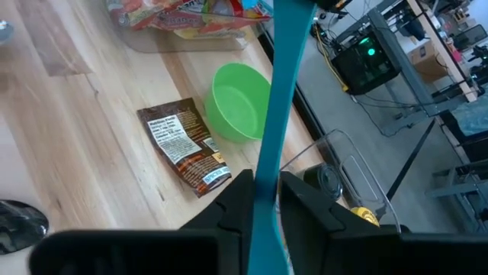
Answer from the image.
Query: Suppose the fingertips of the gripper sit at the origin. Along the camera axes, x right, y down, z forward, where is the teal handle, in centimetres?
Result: (-0.1, -0.7, -1.6)
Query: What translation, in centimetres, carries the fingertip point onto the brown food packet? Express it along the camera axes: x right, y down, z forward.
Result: (-8.3, -0.9, 18.7)
